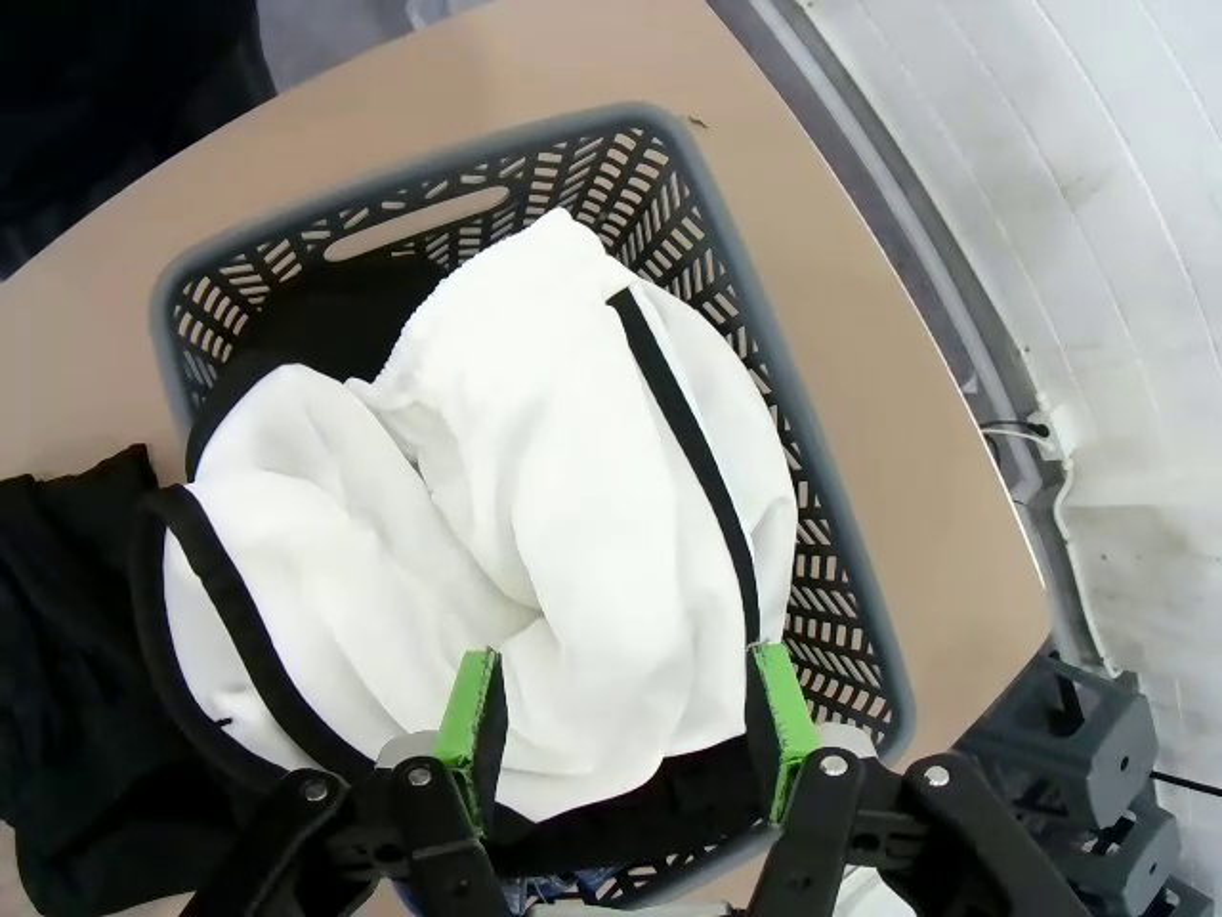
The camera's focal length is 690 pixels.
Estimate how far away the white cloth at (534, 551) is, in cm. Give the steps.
Actual size ≈ 16.2 cm
Edge pixels: (405, 327), (658, 766)
Size in the image = √((658 - 405)² + (766 - 327)²) = 507 px
Distance from the camera = focal length · actual size / size in the image = 690 · 16.2 / 507 = 22.0 cm
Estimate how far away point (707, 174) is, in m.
0.26
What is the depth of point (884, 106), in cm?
140.2
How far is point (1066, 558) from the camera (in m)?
1.52
